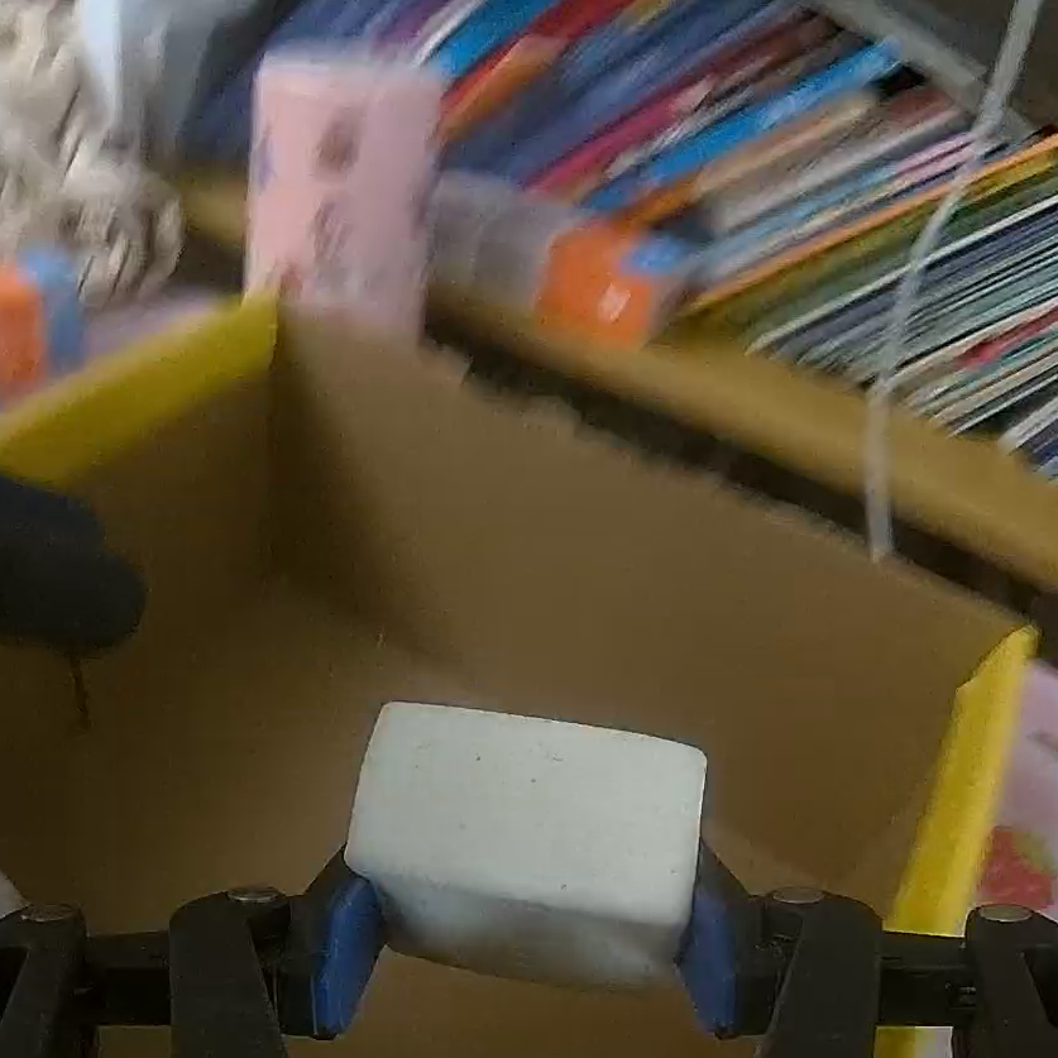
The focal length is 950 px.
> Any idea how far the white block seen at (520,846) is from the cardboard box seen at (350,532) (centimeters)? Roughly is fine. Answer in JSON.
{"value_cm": 20}
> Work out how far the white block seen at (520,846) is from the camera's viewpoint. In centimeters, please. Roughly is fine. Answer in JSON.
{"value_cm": 12}
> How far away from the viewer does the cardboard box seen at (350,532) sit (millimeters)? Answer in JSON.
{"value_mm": 302}
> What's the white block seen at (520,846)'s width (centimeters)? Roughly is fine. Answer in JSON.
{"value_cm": 5}
